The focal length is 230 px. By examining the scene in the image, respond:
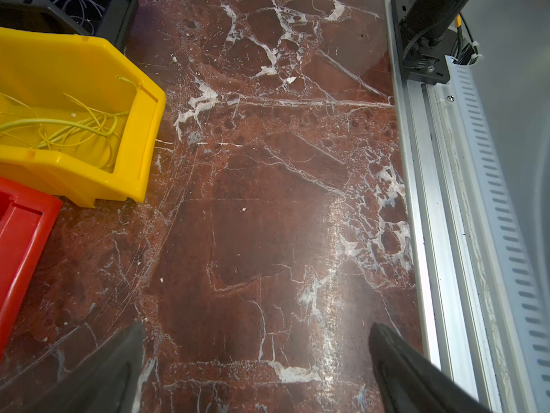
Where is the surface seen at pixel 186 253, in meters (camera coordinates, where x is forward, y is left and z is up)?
(0.210, 0.084, -0.041)

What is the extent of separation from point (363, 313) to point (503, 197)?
0.763 ft

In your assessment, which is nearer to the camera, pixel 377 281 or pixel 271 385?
pixel 271 385

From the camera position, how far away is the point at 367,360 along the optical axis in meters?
0.21

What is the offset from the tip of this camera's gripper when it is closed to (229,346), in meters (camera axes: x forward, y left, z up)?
(0.094, 0.030, -0.058)

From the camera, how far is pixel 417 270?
24.8 cm

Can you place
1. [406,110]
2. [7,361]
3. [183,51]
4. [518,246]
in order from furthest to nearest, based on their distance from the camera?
[406,110], [183,51], [518,246], [7,361]

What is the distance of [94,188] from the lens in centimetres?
17.4

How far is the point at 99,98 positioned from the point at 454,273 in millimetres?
410

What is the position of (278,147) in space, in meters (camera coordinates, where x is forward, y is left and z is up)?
(0.275, -0.003, 0.066)

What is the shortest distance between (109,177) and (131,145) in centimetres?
4.2

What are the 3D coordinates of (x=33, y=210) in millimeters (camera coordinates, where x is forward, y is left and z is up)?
(162, 188, -3)

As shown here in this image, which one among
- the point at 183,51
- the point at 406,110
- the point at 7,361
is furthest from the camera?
the point at 406,110

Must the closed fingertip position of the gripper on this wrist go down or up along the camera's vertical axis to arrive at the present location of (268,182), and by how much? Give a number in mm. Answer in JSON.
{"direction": "up", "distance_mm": 75}

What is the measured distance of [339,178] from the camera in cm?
27.3

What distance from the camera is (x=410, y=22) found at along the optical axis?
376 mm

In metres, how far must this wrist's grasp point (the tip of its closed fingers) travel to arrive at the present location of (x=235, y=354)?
0.12

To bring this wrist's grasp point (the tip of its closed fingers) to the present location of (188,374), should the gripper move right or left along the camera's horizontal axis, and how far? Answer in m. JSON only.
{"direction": "left", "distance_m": 0.060}

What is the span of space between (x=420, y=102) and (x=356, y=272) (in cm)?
26.3

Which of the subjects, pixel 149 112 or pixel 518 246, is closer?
pixel 149 112

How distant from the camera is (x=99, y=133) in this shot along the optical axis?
232 millimetres

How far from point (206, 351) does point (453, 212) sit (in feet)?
0.97

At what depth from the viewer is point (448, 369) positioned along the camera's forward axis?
0.22 metres

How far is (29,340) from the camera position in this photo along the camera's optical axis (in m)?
0.16

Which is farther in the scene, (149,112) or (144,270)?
(149,112)

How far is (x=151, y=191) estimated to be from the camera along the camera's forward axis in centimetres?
22.6

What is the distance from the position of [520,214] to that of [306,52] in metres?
0.33
